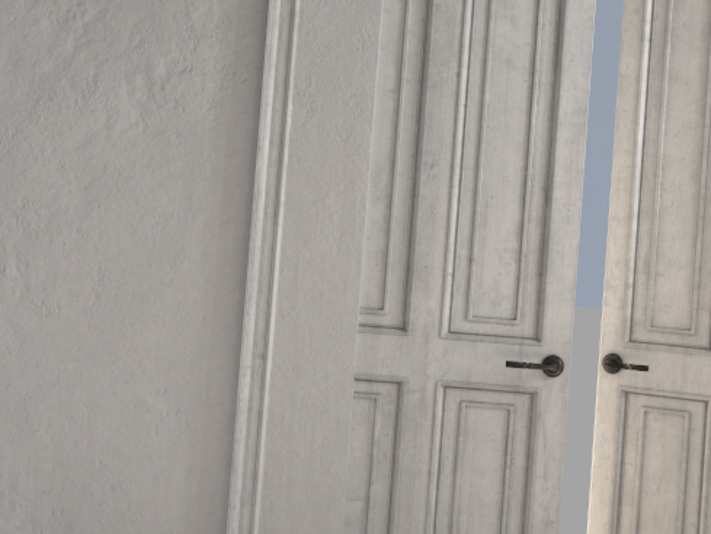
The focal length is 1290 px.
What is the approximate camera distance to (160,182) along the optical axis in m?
4.87

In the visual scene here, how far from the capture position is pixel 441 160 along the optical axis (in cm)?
474

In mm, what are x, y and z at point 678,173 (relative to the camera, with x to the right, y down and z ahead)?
(1251, -360, 4908)

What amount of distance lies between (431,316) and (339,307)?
0.34 m

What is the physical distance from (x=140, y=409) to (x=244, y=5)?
5.08 ft

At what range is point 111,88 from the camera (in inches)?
193

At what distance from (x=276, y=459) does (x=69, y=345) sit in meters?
0.89

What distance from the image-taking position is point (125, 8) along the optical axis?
4.89 metres

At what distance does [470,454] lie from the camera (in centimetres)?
474

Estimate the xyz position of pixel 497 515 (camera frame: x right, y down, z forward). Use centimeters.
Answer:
(52, 91, 473)

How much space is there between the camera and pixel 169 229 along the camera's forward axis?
487 cm

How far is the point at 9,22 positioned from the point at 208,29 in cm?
76

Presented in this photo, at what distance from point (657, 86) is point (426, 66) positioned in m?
0.95

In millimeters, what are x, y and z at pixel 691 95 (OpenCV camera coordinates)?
(1301, -664, 4888)

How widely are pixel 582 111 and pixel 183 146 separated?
1.48 metres

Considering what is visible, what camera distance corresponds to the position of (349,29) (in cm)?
477

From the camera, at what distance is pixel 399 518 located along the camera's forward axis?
4758mm

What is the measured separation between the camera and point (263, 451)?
481 centimetres
